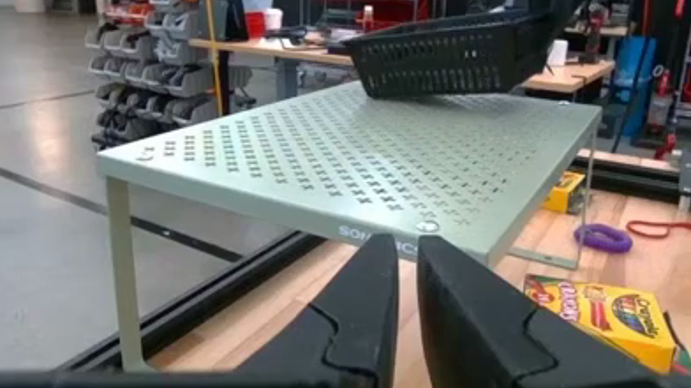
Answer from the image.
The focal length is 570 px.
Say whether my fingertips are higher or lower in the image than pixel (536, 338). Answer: The fingertips are higher in the image.
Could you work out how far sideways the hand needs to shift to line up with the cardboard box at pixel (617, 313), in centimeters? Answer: The off-center distance of the cardboard box at pixel (617, 313) from the gripper centerline is 17.7 centimeters to the right.
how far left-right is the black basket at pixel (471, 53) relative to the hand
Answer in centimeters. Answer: The sideways correction needed to align the end effector with the black basket is 7.6 centimeters to the right.
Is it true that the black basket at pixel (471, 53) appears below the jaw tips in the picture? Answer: No.
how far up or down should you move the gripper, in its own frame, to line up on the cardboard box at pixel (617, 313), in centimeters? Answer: In the wrist view, the vertical jog that puts the tool tip in line with the cardboard box at pixel (617, 313) is 18.5 centimeters down.
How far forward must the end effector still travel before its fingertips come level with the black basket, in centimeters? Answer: Along the tool axis, the black basket sits beyond the tool tip by 34.4 centimeters.
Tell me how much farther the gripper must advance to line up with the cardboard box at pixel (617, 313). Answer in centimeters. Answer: The cardboard box at pixel (617, 313) lies ahead of the gripper tips, along the gripper axis, by 25.4 centimeters.
